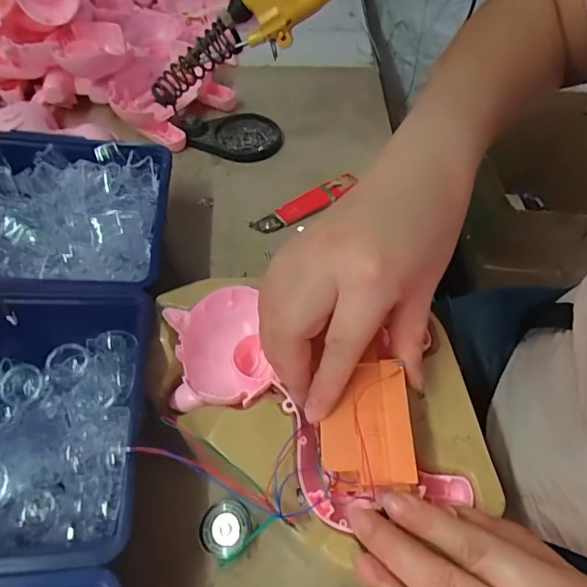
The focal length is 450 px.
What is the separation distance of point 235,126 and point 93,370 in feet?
0.931

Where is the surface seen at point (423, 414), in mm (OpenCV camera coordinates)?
(73, 68, 254)

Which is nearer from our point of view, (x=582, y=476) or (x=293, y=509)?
(x=293, y=509)

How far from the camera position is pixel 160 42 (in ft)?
1.587

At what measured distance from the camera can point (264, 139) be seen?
44.9 cm

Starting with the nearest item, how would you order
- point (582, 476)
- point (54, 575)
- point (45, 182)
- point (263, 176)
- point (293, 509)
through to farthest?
1. point (54, 575)
2. point (293, 509)
3. point (582, 476)
4. point (45, 182)
5. point (263, 176)

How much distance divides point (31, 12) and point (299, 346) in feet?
1.318

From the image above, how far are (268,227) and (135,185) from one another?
0.358ft

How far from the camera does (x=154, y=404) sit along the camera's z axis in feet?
0.863

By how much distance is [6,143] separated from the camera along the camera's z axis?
0.335 m

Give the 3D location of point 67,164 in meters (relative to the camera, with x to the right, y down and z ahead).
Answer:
(-0.169, -0.096, 0.341)

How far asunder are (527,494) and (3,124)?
51.0cm

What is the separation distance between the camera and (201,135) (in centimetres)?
43.8

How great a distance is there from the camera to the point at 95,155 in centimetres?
34.4

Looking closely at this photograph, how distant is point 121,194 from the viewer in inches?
13.26

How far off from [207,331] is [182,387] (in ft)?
0.122

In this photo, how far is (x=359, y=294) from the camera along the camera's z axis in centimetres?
19.6

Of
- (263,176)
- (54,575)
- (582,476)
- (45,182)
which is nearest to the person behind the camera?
(54,575)

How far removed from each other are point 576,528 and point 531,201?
0.984m

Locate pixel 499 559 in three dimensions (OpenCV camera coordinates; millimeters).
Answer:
(83, 107, 182)

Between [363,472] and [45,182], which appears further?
[45,182]

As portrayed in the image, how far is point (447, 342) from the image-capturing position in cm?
27.7

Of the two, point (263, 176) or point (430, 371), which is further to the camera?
point (263, 176)
